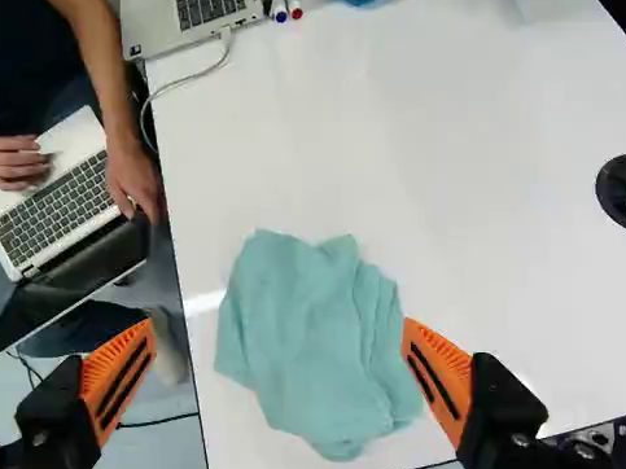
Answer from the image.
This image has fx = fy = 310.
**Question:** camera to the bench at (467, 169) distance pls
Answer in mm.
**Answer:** Roughly 339 millimetres.

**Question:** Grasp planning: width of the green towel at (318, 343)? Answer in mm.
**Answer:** Looks like 222 millimetres.

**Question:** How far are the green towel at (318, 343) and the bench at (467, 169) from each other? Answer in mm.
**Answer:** roughly 255 millimetres

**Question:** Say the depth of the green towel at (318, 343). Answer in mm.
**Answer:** That's 272 millimetres.

